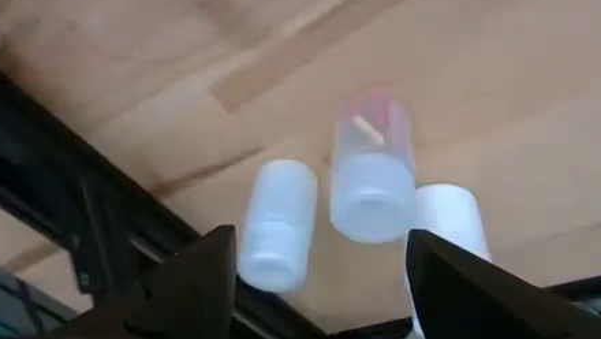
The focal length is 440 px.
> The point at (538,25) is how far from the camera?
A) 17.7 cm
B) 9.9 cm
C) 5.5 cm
A)
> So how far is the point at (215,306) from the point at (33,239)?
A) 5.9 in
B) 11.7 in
B)
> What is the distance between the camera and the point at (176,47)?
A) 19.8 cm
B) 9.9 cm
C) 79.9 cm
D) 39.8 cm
A)
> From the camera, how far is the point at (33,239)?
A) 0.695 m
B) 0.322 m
B)
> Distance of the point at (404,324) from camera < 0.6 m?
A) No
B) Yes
B)
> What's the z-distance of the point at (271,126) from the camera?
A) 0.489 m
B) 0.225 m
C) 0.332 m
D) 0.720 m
B)
